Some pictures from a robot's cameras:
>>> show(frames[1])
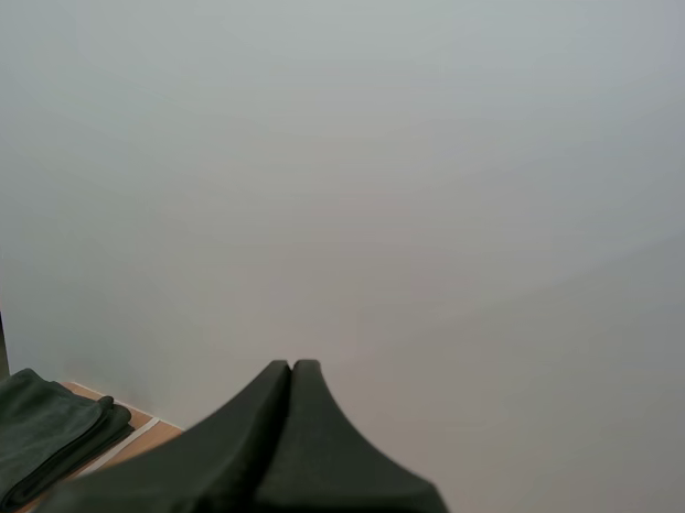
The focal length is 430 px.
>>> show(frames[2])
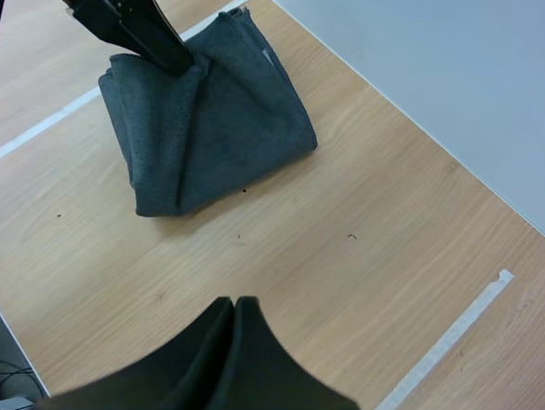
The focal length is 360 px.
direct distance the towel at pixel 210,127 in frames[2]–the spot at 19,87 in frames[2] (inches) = 9.3
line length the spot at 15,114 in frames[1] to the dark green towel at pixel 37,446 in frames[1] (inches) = 17.5
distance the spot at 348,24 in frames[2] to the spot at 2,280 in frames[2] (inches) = 18.8
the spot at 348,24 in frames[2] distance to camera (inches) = 18.0
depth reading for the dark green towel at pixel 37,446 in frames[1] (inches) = 20.2
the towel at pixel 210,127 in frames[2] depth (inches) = 14.9
